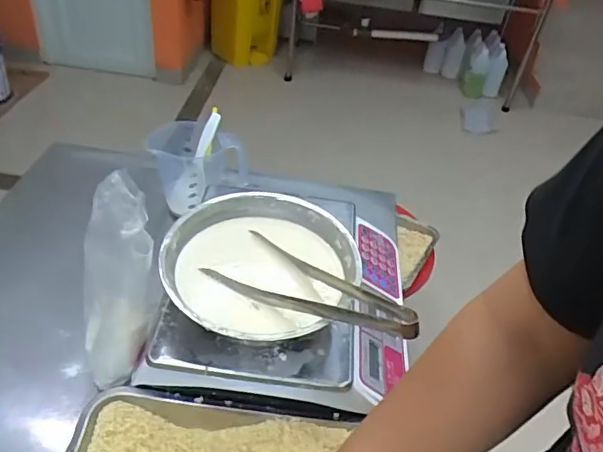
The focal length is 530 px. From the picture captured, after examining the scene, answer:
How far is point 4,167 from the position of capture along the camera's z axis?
2272 mm

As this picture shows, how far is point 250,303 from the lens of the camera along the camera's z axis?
0.586m

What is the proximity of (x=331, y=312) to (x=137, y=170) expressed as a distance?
61.1 cm

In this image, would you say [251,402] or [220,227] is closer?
[251,402]

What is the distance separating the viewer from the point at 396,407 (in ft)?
1.499

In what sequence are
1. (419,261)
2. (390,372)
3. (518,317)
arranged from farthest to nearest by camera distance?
(419,261), (390,372), (518,317)

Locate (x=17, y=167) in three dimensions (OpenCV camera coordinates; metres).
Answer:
(-1.253, -0.260, 2.326)

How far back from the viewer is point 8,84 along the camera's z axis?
249.1cm

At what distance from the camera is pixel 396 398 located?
45.9cm

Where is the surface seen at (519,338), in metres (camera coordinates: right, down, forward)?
(0.174, 0.090, 0.420)

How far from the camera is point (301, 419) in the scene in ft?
1.980

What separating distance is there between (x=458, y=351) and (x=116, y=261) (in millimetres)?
410

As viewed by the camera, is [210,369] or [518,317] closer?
[518,317]

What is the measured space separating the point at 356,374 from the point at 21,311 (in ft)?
1.613

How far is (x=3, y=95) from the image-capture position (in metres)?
2.487

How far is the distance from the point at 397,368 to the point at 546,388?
251 millimetres

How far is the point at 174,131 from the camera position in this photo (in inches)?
35.26

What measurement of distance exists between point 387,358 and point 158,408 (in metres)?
0.283

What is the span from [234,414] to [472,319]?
0.312 metres

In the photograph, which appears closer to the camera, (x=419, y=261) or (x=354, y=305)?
(x=354, y=305)

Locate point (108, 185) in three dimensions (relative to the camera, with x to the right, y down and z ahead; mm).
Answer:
(-230, -48, 626)

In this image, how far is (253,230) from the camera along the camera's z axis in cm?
67.5

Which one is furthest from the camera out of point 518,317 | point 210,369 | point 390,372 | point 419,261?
point 419,261
